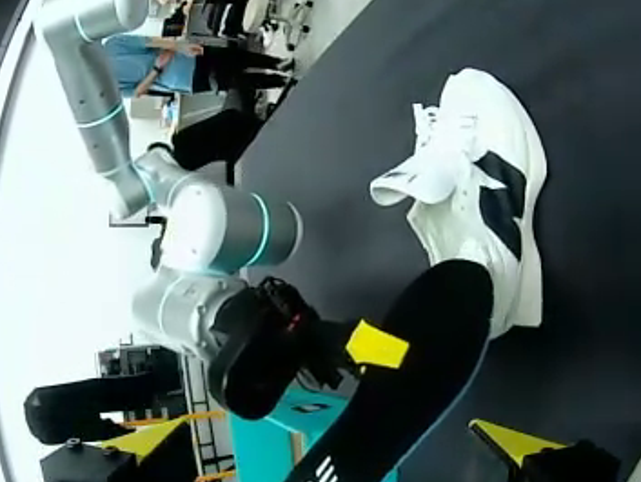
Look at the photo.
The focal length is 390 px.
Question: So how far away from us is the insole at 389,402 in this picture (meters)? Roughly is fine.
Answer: ~0.23m

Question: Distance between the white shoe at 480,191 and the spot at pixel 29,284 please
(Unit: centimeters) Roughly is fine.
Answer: ~336cm

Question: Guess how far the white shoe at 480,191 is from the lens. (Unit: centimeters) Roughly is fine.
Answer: ~32cm

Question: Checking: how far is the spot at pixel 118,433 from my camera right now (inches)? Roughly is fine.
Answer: ~68in

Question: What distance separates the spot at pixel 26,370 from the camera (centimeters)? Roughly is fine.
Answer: ~231cm

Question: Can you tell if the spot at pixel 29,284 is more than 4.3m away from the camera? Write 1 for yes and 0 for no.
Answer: 0

